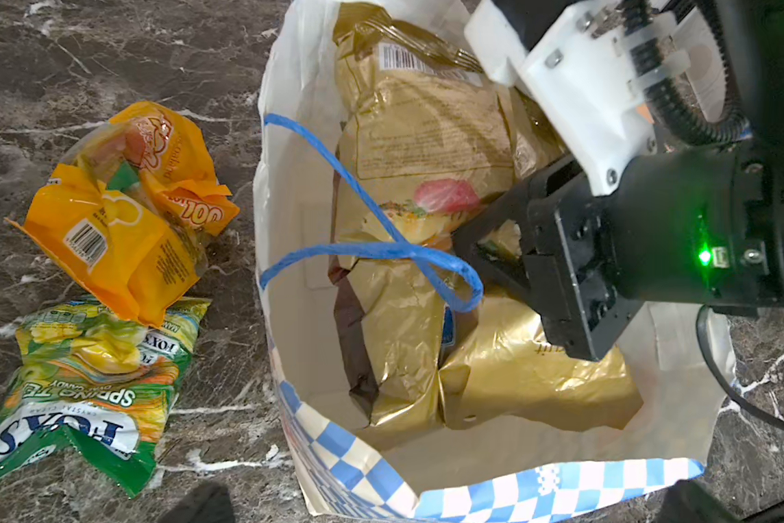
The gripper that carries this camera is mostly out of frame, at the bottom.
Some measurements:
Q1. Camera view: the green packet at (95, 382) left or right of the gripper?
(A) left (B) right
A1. A

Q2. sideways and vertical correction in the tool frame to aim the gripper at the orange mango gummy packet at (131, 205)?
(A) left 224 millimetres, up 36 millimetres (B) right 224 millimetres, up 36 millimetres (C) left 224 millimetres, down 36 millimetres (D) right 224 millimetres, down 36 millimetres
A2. C

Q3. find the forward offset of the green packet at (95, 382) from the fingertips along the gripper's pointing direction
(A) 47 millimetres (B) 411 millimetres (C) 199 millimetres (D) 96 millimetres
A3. C

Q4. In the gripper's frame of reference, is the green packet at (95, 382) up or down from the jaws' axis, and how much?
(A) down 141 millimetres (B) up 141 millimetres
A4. A

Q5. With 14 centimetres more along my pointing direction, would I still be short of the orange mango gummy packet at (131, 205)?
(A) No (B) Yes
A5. B

